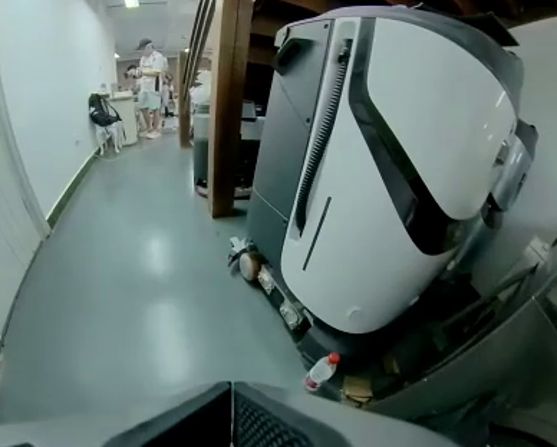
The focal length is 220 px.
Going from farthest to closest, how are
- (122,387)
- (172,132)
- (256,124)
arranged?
1. (172,132)
2. (256,124)
3. (122,387)

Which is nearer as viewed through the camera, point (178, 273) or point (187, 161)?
point (178, 273)

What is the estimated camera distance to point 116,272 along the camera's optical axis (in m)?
0.89

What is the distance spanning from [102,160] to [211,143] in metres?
2.08

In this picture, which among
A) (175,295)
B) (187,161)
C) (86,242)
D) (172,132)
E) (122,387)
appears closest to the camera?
(122,387)

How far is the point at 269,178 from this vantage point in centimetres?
76.0

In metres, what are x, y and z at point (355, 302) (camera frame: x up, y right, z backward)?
(-0.206, 0.215, -0.562)

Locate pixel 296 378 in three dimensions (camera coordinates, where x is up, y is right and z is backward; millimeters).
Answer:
(-555, 86, -670)

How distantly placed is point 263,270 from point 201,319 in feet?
1.12

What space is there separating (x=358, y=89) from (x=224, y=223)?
1132mm

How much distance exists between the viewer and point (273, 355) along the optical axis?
28.80 inches

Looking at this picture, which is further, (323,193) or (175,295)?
(175,295)

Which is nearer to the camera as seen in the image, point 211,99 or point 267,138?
point 267,138

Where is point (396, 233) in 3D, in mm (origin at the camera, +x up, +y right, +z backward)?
(-14, 256, -459)

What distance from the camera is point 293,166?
643mm

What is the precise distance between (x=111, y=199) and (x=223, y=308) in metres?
1.39

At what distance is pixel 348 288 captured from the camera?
56.1cm

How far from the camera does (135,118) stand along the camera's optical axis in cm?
275.7

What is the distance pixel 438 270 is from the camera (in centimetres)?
58.1

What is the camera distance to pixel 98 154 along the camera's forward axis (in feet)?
7.53

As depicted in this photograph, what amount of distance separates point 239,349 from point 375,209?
0.67 metres

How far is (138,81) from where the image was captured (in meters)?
2.74

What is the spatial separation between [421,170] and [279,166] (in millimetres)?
408
